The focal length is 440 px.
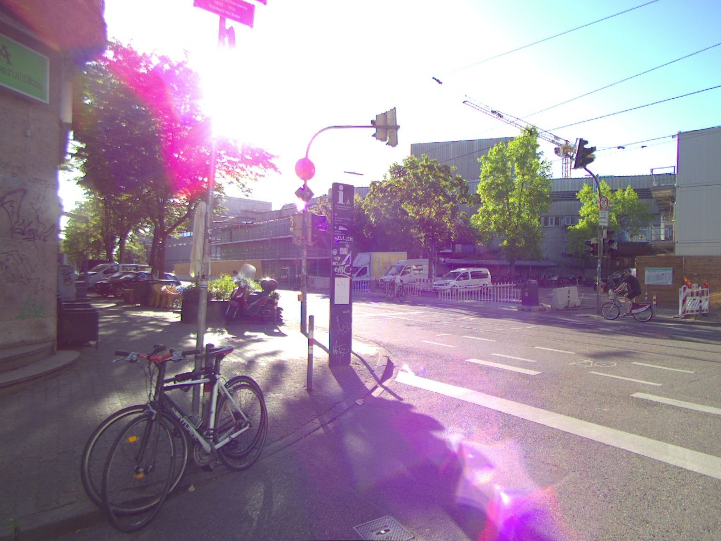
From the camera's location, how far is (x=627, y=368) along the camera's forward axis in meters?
7.29

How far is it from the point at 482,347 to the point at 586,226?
146 ft

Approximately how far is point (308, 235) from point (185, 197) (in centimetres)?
1397

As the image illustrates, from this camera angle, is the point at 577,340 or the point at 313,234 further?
the point at 313,234

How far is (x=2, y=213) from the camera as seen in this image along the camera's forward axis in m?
5.61

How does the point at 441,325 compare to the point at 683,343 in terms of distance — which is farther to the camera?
the point at 441,325

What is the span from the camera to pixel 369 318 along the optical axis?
14.7m

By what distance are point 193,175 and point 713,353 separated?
2007 cm

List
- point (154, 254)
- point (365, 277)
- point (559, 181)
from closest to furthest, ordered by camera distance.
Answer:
point (154, 254), point (365, 277), point (559, 181)

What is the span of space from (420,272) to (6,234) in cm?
3361

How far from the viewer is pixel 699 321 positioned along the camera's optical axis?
51.1 feet

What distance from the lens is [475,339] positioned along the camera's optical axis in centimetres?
1023

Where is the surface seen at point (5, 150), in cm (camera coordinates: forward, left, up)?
(564, 452, 146)

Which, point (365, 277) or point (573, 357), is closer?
point (573, 357)

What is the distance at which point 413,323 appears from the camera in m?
13.2

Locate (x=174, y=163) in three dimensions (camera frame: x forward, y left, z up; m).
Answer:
(19.76, 8.29, 4.56)

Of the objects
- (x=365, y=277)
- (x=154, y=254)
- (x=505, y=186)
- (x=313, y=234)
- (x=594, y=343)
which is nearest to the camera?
(x=594, y=343)

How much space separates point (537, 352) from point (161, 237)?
62.9 ft

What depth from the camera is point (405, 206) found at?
37.7 meters

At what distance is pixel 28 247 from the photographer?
5921mm

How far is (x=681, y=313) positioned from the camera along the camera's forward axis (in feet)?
55.4

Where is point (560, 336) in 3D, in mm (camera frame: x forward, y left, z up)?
(10799, -4867, -1547)

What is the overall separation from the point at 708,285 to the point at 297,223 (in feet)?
69.1
